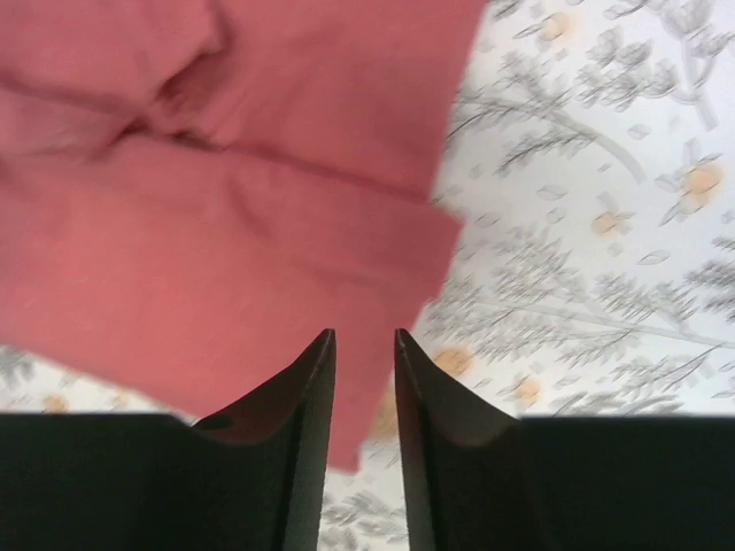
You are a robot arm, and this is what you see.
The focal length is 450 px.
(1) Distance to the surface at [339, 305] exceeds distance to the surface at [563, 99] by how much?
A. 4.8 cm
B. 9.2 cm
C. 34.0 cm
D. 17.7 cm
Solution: A
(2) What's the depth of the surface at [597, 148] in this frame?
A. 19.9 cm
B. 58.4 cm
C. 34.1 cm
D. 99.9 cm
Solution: A
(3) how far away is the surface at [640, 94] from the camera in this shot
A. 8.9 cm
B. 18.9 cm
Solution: B
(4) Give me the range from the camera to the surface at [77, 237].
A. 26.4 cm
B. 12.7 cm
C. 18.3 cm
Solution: A
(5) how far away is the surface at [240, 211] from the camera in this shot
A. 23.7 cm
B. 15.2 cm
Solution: A
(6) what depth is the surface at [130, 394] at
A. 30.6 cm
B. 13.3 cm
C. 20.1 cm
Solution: A
